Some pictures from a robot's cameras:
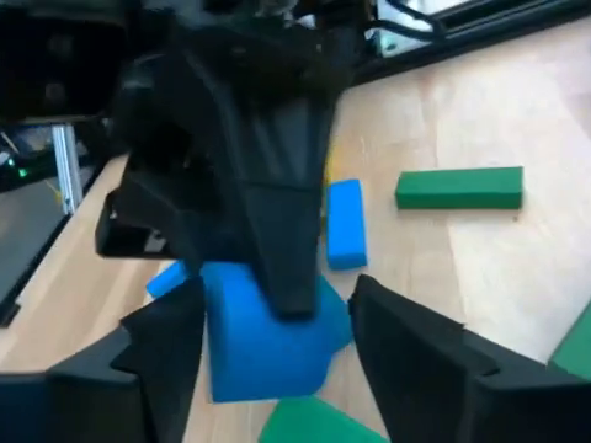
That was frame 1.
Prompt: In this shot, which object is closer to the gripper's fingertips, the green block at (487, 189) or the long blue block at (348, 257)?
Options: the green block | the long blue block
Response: the long blue block

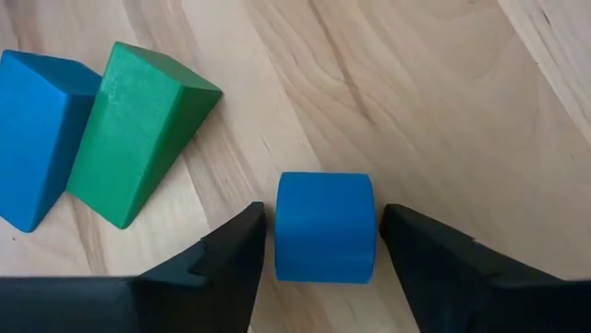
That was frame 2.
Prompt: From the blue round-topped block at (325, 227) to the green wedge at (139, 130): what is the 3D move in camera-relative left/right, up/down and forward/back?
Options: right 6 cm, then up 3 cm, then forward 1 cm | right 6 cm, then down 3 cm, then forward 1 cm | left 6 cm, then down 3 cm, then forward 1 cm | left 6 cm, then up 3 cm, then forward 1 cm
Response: left 6 cm, then up 3 cm, then forward 1 cm

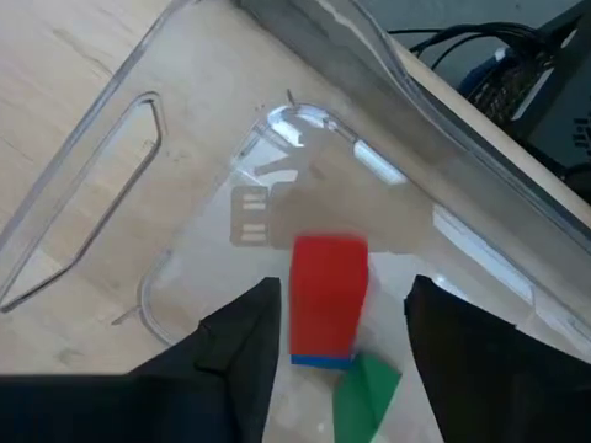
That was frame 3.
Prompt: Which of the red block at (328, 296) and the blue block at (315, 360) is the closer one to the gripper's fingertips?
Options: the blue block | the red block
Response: the red block

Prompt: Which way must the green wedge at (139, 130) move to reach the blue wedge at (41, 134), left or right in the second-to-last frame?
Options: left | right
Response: left

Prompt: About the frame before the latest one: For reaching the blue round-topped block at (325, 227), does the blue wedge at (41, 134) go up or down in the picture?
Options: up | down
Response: down

